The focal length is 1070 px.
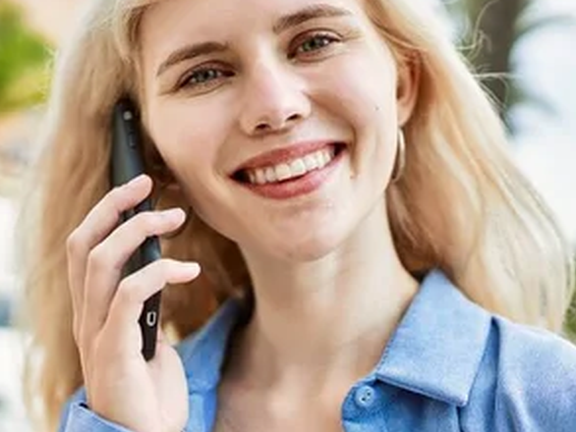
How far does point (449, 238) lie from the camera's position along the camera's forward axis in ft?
5.90

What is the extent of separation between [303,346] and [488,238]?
37cm

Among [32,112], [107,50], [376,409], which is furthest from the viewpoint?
[32,112]

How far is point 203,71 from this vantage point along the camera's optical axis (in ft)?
5.05

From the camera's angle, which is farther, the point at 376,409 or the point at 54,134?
the point at 54,134

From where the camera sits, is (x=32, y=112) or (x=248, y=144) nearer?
(x=248, y=144)

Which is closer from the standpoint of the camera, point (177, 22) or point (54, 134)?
point (177, 22)

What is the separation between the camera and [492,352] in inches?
58.5

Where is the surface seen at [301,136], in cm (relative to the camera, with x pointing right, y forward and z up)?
(2, 148, 11)

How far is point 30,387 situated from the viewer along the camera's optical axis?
2097 millimetres

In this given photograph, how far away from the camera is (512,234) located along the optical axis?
180 cm

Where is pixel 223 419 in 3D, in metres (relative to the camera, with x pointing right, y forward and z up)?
(-0.10, 1.69, -0.32)

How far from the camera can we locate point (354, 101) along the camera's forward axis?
1.51 metres

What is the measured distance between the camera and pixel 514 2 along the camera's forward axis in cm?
497

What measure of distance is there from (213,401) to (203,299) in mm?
414

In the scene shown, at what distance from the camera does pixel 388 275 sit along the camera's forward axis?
1.71m

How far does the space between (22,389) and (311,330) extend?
0.72 meters

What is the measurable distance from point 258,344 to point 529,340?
1.70 feet

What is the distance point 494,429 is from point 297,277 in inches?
17.1

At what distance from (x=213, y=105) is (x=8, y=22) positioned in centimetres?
2276

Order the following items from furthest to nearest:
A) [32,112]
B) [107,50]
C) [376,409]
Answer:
[32,112] > [107,50] > [376,409]

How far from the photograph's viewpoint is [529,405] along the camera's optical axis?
4.43ft

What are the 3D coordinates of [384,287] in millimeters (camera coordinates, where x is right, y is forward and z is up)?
(153, 1694, -114)
